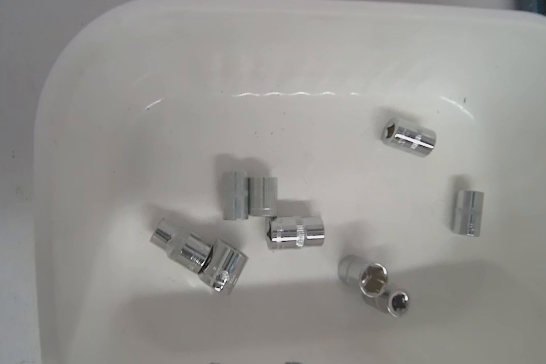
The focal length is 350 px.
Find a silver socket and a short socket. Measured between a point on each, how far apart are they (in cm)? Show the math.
Silver socket: at (263, 185), depth ≈ 19.1 cm
Short socket: at (405, 136), depth ≈ 20.5 cm
Difference across the image ≈ 8.8 cm
Depth difference = 20.5 − 19.1 = 1.4 cm
Distance = √(difference across the image² + depth difference²) = √(8.8² + 1.4²) = 8.9 cm
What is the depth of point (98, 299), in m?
0.181
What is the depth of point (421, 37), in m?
0.162
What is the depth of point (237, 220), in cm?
19.5
